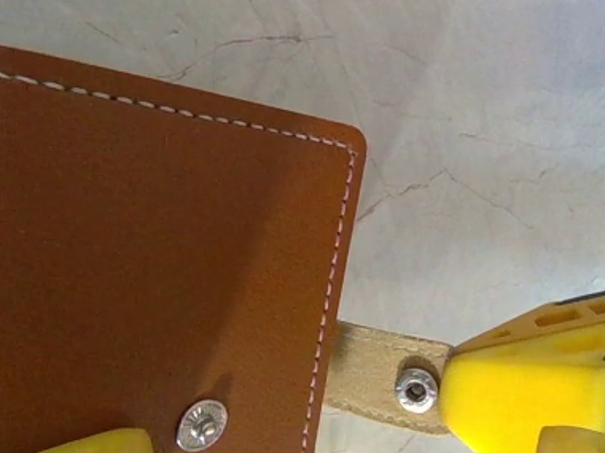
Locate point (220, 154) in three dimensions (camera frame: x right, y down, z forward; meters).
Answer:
(-0.013, -0.011, 0.099)

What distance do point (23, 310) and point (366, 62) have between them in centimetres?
11.9

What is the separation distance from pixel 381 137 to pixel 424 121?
0.083ft

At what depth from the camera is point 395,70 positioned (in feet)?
0.605

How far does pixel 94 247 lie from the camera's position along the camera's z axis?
90mm

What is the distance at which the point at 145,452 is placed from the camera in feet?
0.295

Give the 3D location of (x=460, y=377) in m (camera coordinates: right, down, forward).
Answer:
(0.034, 0.032, 0.130)

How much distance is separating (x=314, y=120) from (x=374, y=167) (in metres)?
0.074

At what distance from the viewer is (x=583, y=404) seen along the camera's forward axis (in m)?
0.109

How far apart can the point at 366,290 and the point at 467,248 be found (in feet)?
0.215

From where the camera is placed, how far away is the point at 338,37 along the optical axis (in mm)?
163

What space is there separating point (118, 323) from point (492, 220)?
0.184 meters

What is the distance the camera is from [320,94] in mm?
159

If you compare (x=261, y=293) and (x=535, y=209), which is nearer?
(x=261, y=293)

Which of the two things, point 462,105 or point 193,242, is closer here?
point 193,242

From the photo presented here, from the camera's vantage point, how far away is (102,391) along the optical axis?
0.093 metres

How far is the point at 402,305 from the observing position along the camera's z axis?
198 millimetres

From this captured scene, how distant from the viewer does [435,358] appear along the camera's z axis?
13.5 cm

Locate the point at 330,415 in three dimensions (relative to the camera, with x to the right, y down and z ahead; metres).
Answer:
(0.008, 0.052, 0.173)

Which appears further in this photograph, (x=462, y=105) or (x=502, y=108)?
(x=502, y=108)

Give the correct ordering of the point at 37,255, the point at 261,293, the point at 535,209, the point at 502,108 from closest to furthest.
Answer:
the point at 37,255 < the point at 261,293 < the point at 502,108 < the point at 535,209

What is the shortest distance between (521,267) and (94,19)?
217 millimetres

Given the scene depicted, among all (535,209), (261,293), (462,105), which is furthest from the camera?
(535,209)
